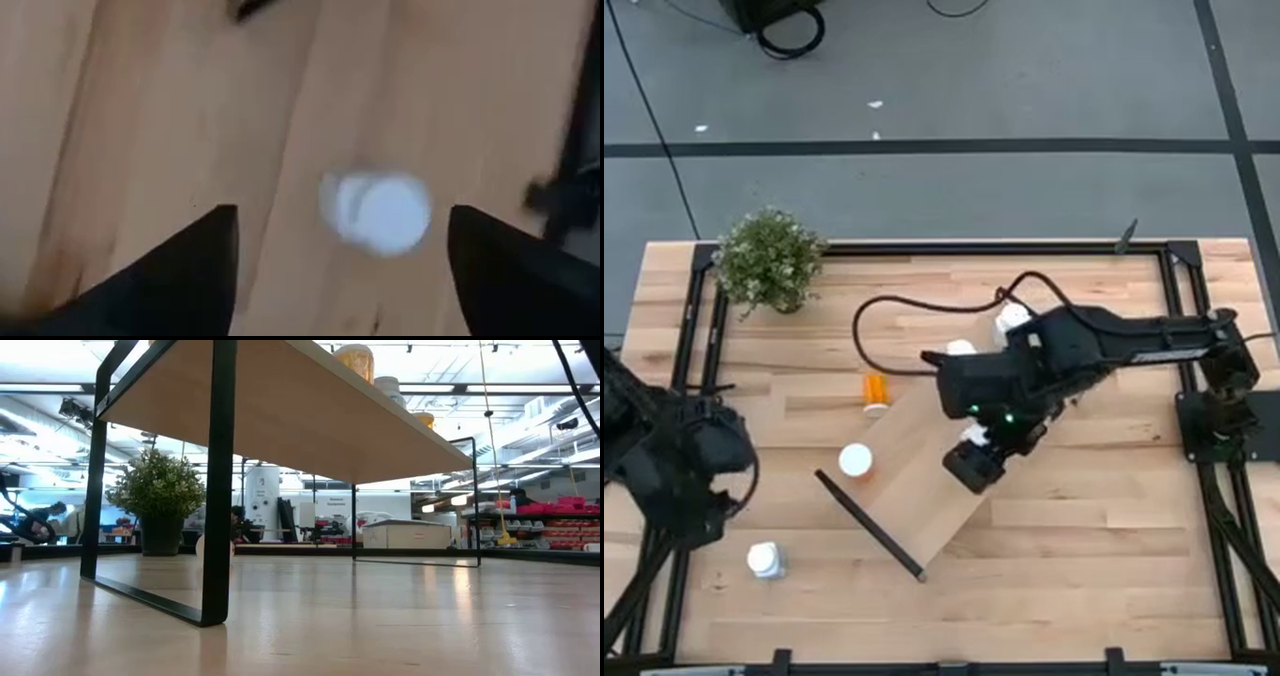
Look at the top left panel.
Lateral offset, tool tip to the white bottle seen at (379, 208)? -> 2.9 cm to the right
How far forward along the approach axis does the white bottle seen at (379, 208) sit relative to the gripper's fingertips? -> 15.0 cm
